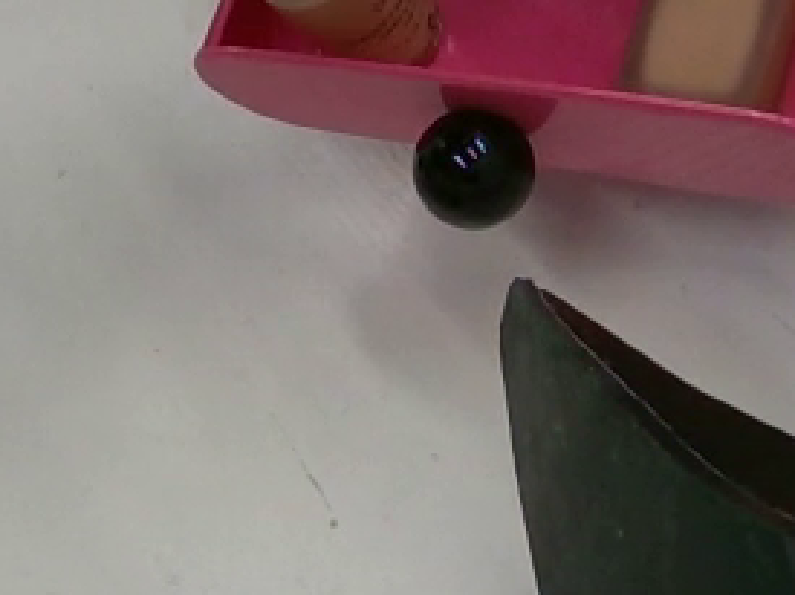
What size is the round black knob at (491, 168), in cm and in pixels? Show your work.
True size: about 2.9 cm
Opposite edges: (414, 168), (533, 168)
Apparent size = 533 - 414 = 119 px
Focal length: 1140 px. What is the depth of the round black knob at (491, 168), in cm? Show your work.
Distance = focal length * true size / apparent size = 1140 * 2.9 / 119 = 27.8 cm
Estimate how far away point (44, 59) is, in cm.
48.4
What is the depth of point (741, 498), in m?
0.08
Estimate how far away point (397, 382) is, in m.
0.34
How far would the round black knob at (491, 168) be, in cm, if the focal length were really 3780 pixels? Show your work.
Distance = focal length * true size / apparent size = 3780 * 2.9 / 119 = 92.1 cm
